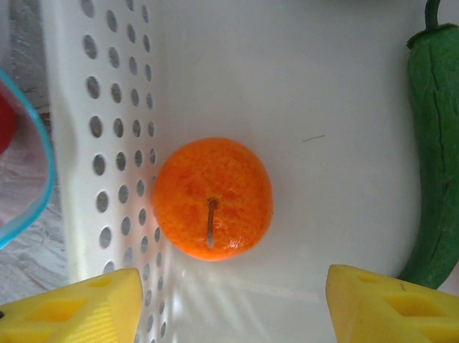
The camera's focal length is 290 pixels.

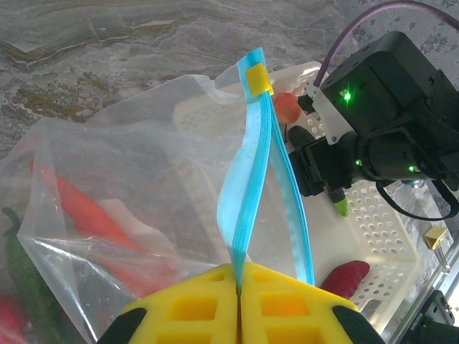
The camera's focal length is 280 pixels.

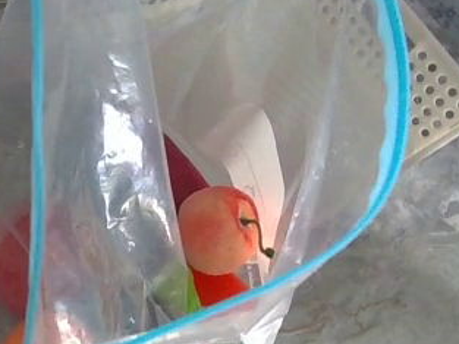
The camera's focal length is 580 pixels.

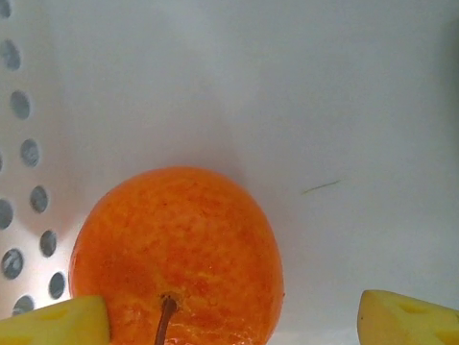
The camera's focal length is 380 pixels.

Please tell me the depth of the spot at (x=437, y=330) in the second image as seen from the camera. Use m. 0.469 metres.
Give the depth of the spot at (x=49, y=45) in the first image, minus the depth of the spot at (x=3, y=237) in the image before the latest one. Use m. -0.266 metres.
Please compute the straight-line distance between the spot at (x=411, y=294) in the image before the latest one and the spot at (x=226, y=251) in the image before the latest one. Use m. 0.282 metres.
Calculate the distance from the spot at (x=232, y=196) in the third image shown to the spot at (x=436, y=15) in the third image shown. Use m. 0.668 metres.
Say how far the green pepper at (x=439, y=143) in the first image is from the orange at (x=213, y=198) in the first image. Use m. 0.107 metres.
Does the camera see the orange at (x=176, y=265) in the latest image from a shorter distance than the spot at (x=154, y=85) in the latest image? Yes.
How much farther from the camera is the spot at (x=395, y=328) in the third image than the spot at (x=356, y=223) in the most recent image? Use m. 0.357 metres.
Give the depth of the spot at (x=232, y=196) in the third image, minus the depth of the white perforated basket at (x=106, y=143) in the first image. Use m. 0.176 metres.
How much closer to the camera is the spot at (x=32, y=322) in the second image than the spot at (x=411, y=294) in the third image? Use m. 0.270 metres.
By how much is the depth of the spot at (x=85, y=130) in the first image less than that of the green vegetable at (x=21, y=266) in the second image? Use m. 0.145 metres.
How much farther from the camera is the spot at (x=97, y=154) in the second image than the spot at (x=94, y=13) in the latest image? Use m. 0.175 metres.
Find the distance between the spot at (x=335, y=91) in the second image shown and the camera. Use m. 0.234 metres.
